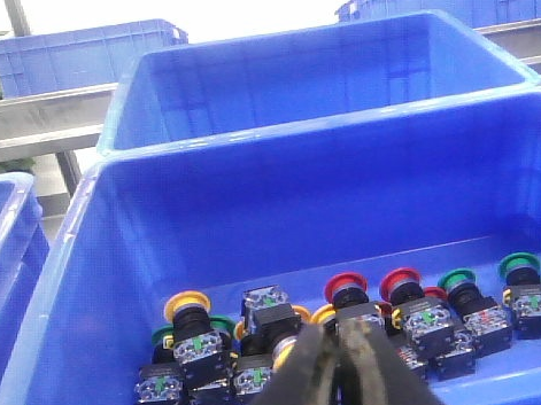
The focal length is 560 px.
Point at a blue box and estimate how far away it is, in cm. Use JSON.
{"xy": [226, 87], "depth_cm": 79.3}
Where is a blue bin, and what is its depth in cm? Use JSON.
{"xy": [7, 242], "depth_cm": 40.7}
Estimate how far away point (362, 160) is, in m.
0.526
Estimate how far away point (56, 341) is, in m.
0.328
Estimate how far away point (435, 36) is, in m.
0.777
